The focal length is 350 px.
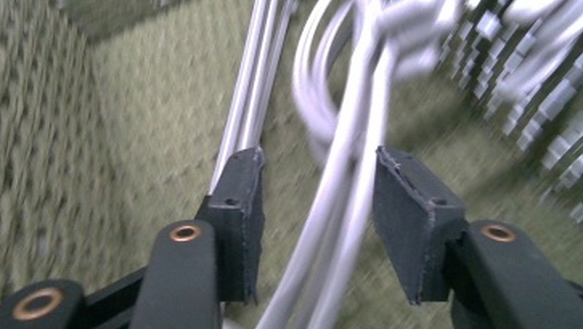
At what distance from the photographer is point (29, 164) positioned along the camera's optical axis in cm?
17.1

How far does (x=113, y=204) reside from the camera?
9.42 inches

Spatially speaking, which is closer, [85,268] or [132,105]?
[85,268]

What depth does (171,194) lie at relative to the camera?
0.820 feet

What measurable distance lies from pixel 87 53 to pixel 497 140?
34.6cm

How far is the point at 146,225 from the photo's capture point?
0.798 ft

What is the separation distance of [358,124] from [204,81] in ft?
0.616

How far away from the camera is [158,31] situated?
327 millimetres

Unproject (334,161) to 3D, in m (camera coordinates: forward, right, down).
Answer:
(0.141, 0.017, -0.001)

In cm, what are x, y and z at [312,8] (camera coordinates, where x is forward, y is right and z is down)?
(30.4, 1.8, -13.8)

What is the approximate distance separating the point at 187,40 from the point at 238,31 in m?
0.049

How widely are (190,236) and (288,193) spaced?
0.551ft

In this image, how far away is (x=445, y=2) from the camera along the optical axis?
0.144m

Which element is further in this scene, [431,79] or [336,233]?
[431,79]

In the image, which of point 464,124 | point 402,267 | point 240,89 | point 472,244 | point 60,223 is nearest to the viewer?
point 472,244

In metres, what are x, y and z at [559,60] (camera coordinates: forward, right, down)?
(0.154, 0.118, -0.046)

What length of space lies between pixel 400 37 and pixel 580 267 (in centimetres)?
15.9

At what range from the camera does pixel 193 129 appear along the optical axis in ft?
0.891

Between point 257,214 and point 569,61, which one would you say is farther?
point 569,61

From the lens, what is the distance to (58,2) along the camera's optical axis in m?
0.293

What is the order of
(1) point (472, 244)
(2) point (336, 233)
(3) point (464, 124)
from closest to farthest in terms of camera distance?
(1) point (472, 244) → (2) point (336, 233) → (3) point (464, 124)

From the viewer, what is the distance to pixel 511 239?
0.066m

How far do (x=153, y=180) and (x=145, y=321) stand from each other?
0.225 meters
